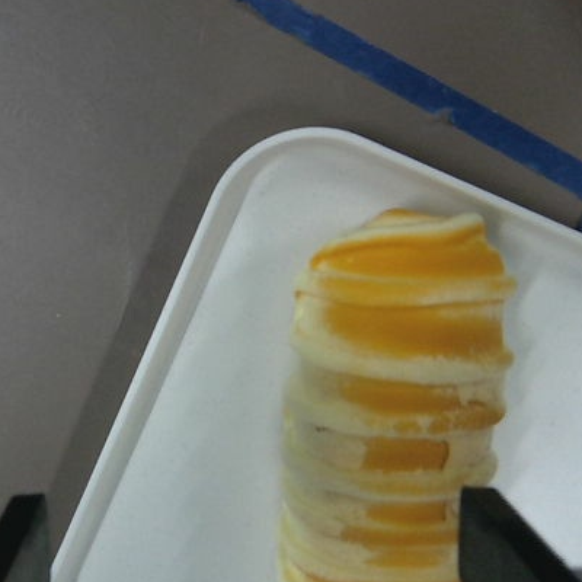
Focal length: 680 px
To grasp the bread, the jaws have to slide right.
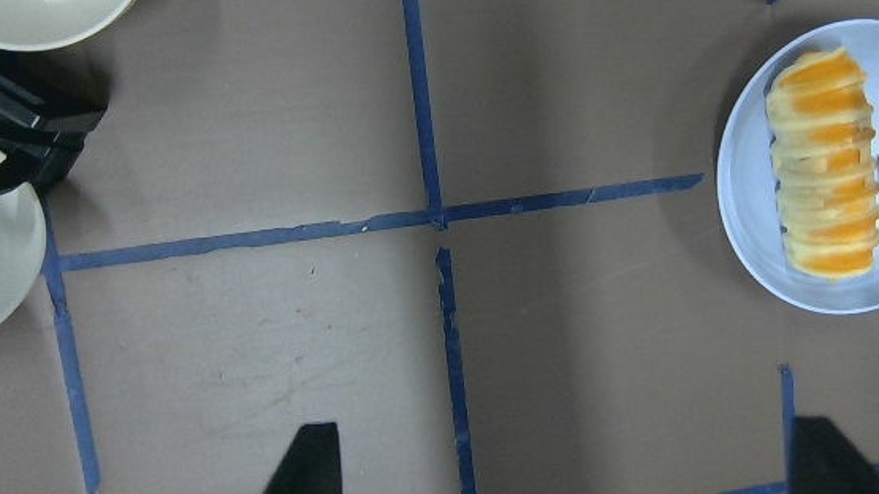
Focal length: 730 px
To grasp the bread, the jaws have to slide right.
